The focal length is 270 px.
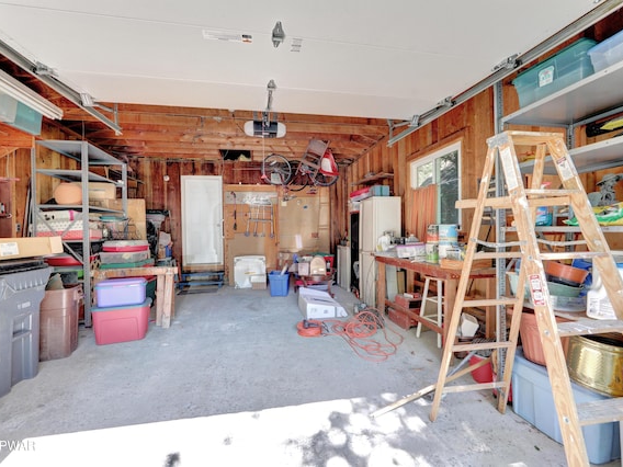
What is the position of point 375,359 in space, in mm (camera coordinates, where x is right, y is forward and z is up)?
(590, 2528, -1161)

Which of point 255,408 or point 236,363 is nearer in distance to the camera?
point 255,408

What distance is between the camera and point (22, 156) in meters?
3.30

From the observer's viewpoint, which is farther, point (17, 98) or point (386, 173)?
point (386, 173)

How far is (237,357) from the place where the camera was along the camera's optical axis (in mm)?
2539

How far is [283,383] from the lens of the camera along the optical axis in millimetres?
2112

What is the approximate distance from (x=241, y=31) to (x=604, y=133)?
7.30 ft

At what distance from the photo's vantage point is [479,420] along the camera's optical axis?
1711mm

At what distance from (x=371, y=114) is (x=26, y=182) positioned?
430 centimetres

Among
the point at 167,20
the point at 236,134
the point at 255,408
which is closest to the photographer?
the point at 167,20

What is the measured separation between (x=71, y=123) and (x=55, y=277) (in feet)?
8.77

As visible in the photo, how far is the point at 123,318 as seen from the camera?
2.84 metres

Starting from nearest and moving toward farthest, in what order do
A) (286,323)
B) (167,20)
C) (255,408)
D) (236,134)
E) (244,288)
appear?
(167,20) < (255,408) < (286,323) < (236,134) < (244,288)

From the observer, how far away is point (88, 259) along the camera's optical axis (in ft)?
10.7

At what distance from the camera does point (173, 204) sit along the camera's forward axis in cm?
606

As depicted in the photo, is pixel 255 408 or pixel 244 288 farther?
pixel 244 288

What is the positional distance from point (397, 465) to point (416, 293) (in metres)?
2.49

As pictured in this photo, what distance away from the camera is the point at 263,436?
61.4 inches

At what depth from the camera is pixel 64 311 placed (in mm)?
2479

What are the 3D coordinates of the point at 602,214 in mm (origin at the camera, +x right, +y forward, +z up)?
(1519, 1452, 101)

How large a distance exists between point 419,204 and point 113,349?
394 cm

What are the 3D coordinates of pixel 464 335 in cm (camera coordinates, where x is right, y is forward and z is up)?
(143, 257, -96)

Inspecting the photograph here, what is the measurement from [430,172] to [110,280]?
13.5 feet
